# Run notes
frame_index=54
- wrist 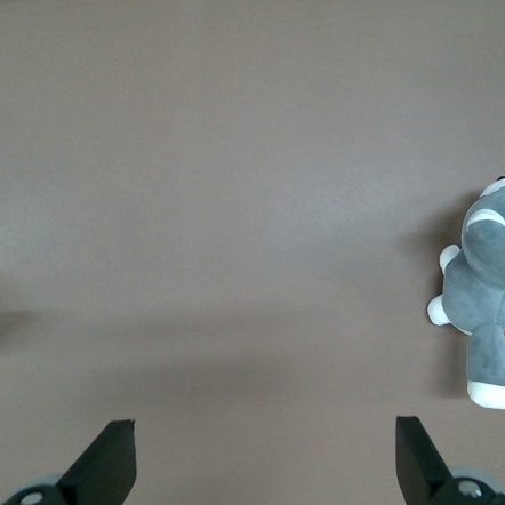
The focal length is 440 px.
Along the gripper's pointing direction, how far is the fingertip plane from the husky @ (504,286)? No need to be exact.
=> 34cm
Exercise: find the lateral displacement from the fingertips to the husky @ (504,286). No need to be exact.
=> 25cm to the right
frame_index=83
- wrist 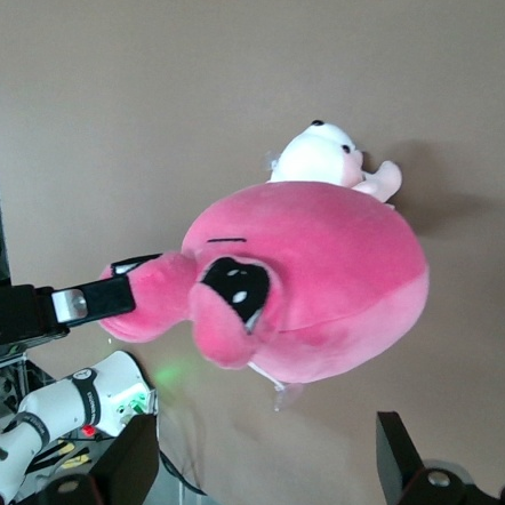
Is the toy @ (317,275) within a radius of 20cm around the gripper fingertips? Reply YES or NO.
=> YES
